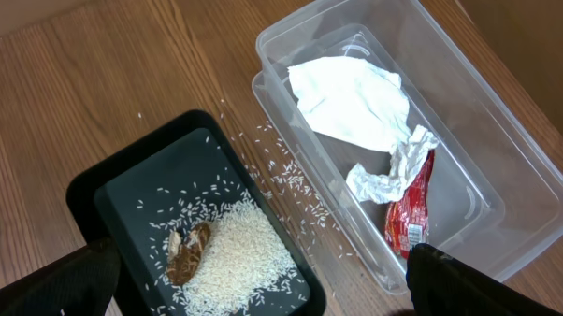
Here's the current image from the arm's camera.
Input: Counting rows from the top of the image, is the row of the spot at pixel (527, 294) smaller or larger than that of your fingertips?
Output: Larger.
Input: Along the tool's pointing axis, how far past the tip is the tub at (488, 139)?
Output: About 25 cm.
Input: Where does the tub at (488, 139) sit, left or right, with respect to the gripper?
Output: Right.
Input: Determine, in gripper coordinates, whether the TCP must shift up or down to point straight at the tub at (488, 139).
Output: Down.
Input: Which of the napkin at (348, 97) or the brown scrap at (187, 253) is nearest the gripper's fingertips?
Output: The brown scrap.
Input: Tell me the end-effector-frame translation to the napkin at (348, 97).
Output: Right 11 cm, down 4 cm and forward 31 cm.
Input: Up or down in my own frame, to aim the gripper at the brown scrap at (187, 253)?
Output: Down.
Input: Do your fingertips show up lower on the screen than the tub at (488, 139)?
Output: Yes.
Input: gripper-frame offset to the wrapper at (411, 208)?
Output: Right 17 cm, down 15 cm and forward 22 cm.
